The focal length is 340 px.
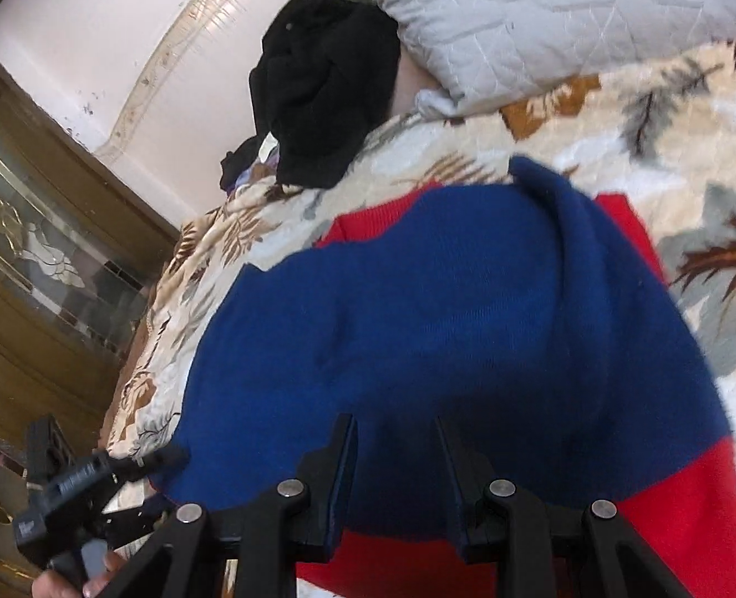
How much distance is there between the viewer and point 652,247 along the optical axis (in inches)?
5.00

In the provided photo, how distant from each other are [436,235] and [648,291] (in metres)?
0.140

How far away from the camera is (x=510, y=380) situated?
0.433ft

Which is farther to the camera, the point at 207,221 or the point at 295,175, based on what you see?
the point at 207,221

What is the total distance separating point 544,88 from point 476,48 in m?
0.082

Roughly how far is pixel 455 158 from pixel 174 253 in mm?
758

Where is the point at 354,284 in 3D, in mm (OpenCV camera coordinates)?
(-10, -11, 246)

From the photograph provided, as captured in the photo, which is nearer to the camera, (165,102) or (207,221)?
(207,221)

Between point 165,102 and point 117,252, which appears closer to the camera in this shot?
point 165,102

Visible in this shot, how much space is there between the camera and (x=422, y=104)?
380 millimetres

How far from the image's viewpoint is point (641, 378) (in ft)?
0.305

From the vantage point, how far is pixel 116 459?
172 mm

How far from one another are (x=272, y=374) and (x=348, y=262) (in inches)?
4.14

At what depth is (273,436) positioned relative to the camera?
0.193 metres

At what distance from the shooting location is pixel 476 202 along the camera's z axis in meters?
0.217

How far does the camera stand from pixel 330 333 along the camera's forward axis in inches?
8.79

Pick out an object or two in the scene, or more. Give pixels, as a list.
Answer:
- grey quilted pillow [540,3]

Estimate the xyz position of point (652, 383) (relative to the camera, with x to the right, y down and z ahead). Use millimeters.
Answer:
(104, 28, 90)
